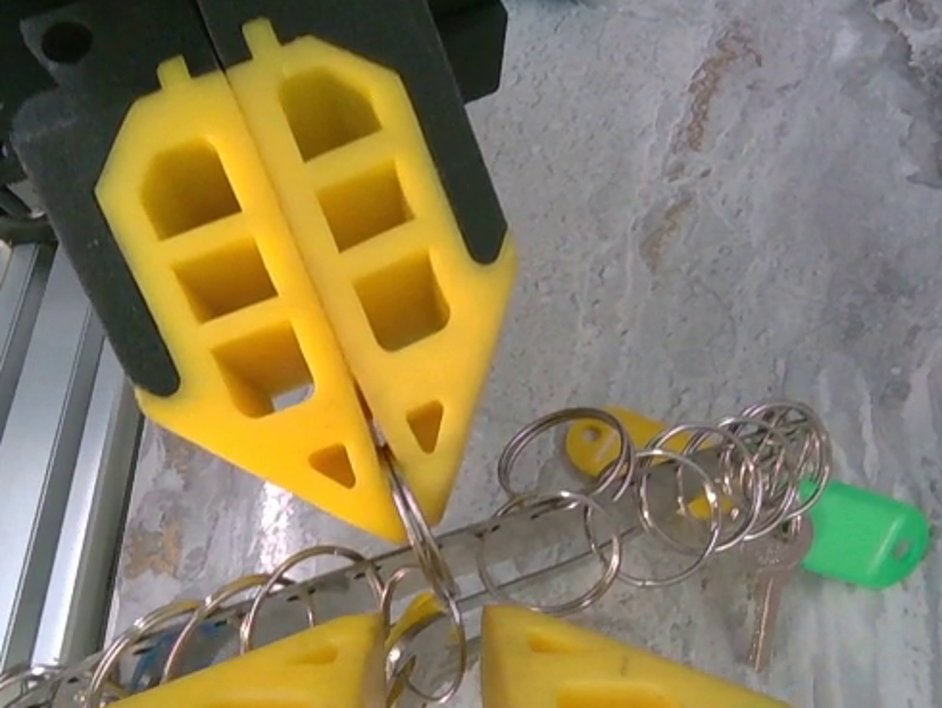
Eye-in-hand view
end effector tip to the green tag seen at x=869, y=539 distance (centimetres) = 12.3
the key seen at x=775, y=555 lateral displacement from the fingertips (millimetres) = right by 79
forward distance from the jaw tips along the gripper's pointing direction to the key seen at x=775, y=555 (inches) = 2.6
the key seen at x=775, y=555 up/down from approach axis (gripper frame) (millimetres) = down by 40
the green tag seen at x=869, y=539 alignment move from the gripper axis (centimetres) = right by 9.9, down by 3.5
